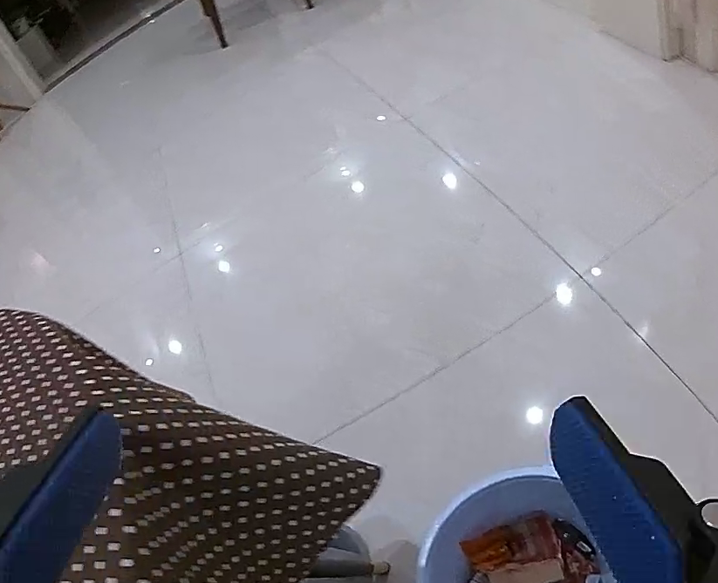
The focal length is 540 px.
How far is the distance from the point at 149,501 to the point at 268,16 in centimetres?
291.1

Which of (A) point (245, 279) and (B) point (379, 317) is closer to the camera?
(B) point (379, 317)

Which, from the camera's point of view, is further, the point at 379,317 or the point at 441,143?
the point at 441,143

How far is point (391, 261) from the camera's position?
122.8 centimetres

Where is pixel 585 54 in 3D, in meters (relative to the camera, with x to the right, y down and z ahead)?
(0.719, -0.730, 1.472)

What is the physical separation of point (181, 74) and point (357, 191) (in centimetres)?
166.4

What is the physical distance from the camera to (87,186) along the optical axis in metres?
2.104

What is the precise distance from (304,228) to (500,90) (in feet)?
2.369

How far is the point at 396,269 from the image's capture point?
3.974 feet

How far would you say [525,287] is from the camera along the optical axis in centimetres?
106.4

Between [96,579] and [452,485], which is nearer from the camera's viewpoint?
[96,579]

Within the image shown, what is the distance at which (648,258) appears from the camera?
0.992 meters

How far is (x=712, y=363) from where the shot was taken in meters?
0.811

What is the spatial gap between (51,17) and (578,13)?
4690 mm

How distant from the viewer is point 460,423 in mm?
935

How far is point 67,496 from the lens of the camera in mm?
83

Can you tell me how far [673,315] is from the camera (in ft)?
2.948

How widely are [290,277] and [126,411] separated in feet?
3.450

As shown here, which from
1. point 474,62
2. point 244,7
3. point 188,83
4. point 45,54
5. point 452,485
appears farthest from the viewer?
point 45,54

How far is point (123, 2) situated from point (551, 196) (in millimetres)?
4749

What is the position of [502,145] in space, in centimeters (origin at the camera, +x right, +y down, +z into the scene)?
(37.8, -37.6, 134.3)

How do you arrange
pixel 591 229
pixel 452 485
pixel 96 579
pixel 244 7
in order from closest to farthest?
1. pixel 96 579
2. pixel 452 485
3. pixel 591 229
4. pixel 244 7

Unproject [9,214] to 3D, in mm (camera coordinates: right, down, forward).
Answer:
(-1800, -374, 2351)
